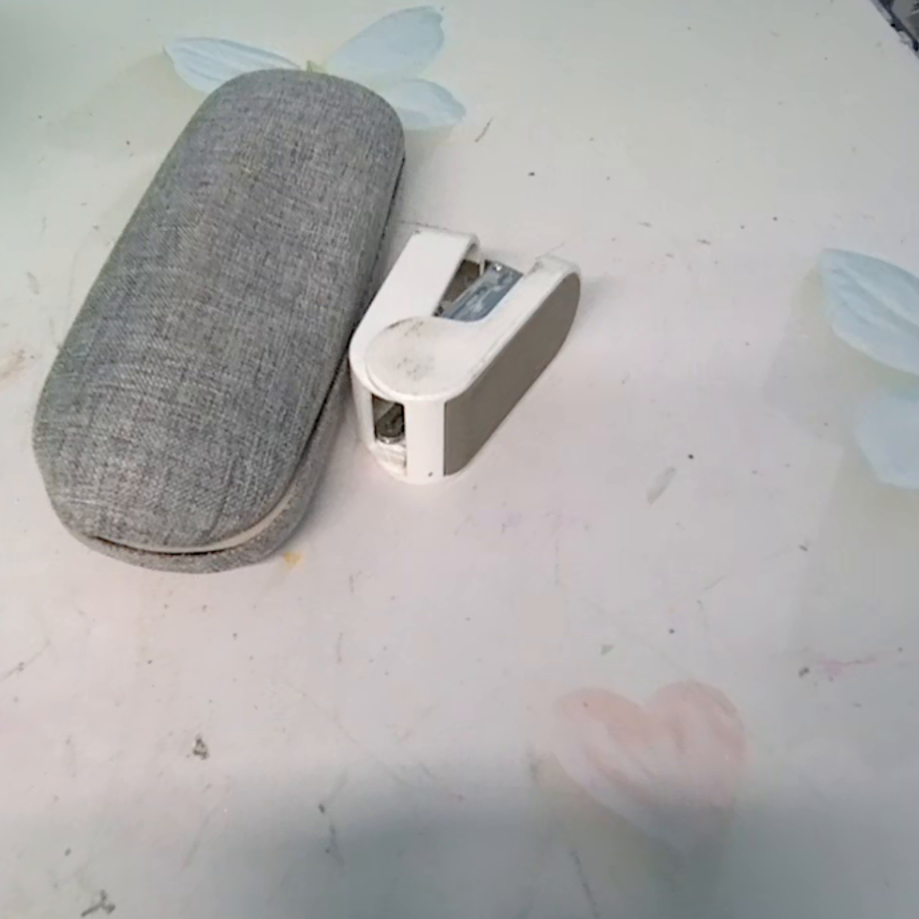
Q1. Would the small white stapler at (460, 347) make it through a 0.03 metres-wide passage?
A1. no

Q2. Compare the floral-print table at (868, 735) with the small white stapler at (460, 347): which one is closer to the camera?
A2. the floral-print table

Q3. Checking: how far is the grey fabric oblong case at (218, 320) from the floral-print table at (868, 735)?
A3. 0.155 metres

